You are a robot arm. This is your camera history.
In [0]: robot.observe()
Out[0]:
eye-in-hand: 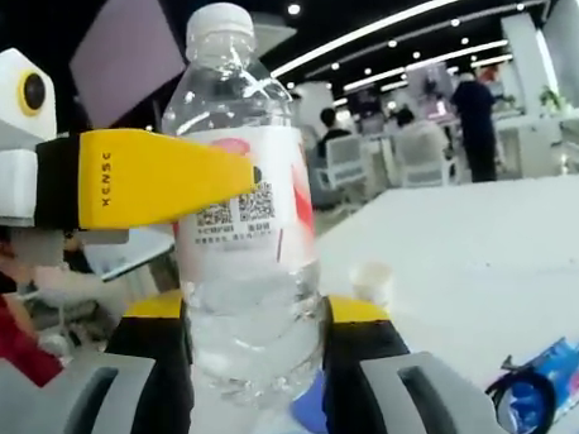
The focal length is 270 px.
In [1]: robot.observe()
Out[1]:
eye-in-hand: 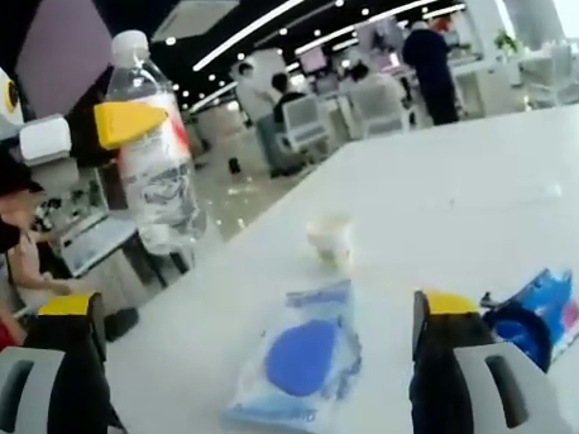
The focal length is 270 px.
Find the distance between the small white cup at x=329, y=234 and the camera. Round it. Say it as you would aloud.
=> thirty-eight centimetres
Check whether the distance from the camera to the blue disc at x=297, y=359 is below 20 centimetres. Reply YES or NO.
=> NO
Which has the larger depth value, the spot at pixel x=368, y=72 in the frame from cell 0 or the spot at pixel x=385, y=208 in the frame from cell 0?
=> the spot at pixel x=368, y=72 in the frame from cell 0
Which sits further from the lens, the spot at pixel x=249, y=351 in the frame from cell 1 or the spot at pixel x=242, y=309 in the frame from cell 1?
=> the spot at pixel x=242, y=309 in the frame from cell 1
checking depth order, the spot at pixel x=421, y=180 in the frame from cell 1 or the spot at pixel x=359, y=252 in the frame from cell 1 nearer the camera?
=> the spot at pixel x=359, y=252 in the frame from cell 1
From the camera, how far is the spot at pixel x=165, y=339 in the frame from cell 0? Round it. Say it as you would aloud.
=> seven centimetres
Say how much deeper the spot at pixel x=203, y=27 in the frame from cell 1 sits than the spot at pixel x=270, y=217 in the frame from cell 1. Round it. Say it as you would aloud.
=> two hundred eleven centimetres
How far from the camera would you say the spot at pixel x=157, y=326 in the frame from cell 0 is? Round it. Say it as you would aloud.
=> eight centimetres
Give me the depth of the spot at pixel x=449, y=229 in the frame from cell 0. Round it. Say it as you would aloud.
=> sixty-one centimetres
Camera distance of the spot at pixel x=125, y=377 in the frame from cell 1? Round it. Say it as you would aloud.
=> thirty centimetres
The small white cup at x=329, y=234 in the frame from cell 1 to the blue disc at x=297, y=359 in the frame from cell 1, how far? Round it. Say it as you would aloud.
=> eighteen centimetres
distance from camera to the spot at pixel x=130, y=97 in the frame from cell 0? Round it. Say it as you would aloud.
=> fifty-seven centimetres
